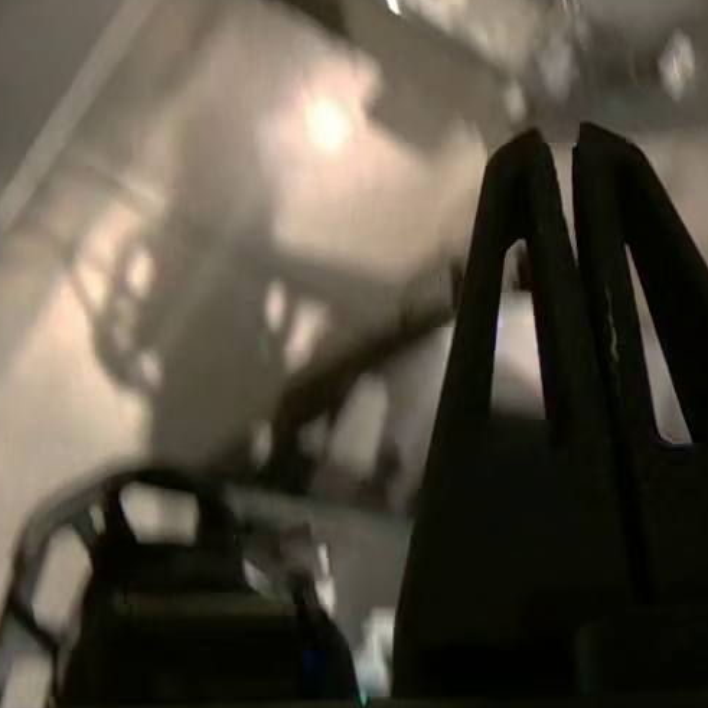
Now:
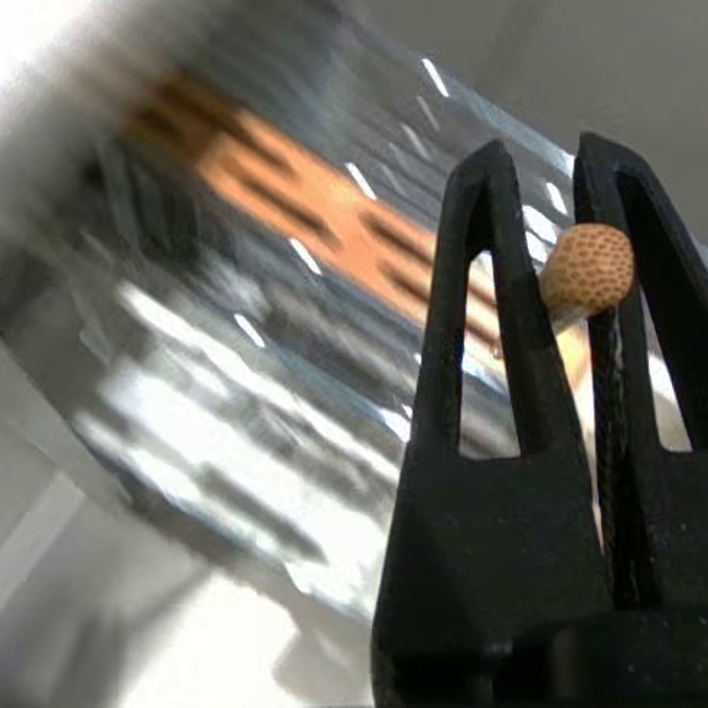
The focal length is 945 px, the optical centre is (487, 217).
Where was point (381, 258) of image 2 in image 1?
out of view
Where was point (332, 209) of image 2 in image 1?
out of view
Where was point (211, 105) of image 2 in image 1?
out of view
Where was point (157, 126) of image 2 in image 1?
out of view
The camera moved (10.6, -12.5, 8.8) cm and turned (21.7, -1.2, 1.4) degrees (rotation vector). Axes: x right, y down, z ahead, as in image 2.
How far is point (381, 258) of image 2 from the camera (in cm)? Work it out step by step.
In image 1: out of view, so can't triangulate
Estimated depth ~ 48.5 cm
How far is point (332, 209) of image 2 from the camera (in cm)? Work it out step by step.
In image 1: out of view, so can't triangulate
Estimated depth ~ 49.1 cm
